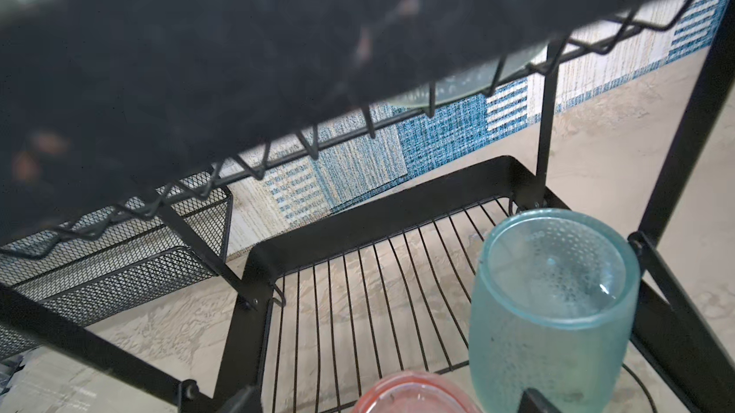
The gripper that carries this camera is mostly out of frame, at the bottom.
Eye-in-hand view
[request] How far to go forward till I'm level with the frosted teal cup located at (552, 320)? Roughly is fine.
[reply] 2 centimetres
[request] Operator question: how far should I jog the arm left/right and up/down to center on the frosted teal cup located at (552, 320)?
A: 6 centimetres left, then 2 centimetres up
B: 6 centimetres right, then 2 centimetres up
[reply] B
